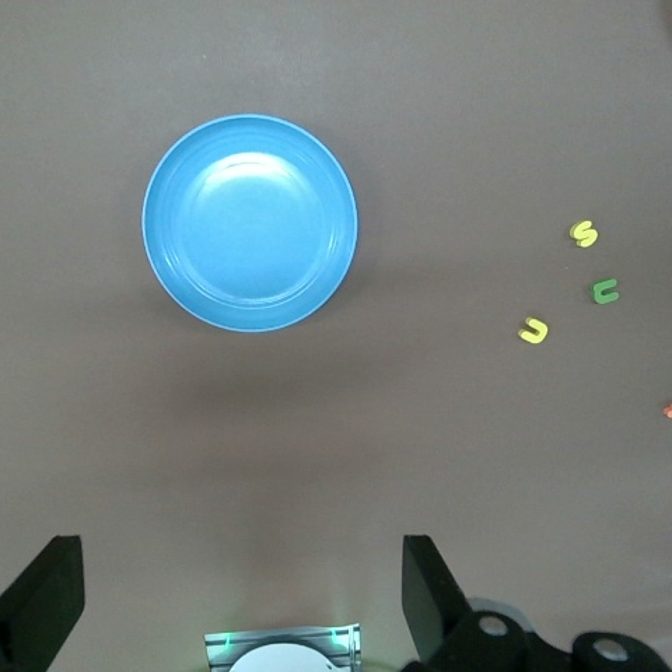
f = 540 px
Is there a blue plate in view? Yes or no? Answer: yes
